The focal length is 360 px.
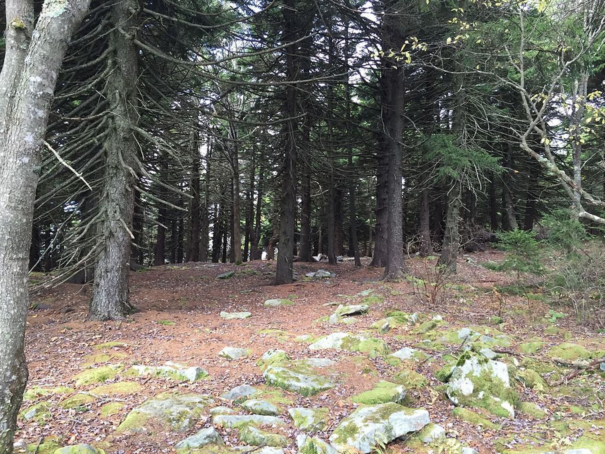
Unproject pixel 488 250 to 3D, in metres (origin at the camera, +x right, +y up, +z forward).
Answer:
(10.11, -1.27, 19.78)

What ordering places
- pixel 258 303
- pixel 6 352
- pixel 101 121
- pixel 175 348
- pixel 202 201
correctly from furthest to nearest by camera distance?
pixel 202 201
pixel 258 303
pixel 101 121
pixel 175 348
pixel 6 352

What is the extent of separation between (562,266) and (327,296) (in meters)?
5.47

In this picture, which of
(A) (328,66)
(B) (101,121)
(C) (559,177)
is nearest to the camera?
(C) (559,177)

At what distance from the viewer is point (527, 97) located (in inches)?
194

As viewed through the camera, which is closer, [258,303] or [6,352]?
[6,352]

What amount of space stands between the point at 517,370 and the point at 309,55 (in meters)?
10.2

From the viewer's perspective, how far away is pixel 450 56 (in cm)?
1027

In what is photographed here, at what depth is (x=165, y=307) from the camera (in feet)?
29.3

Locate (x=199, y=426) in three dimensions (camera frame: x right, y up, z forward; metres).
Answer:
(-0.99, -1.91, 3.50)

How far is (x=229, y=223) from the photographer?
27.5m

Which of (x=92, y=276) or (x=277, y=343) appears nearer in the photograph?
(x=277, y=343)

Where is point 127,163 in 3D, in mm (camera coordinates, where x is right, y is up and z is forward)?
(-3510, 1273, 7320)

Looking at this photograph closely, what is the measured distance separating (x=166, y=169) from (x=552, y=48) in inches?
413

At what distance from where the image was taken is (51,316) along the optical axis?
7.64 m

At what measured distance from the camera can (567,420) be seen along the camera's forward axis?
3756 mm

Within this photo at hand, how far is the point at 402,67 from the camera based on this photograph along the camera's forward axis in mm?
10828

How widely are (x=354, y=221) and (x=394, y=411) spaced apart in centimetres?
1454

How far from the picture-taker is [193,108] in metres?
8.07

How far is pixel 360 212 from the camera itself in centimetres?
2659

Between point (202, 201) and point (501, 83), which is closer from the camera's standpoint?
point (501, 83)

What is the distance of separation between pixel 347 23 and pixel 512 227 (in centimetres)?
1397

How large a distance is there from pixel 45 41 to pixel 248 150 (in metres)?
9.54
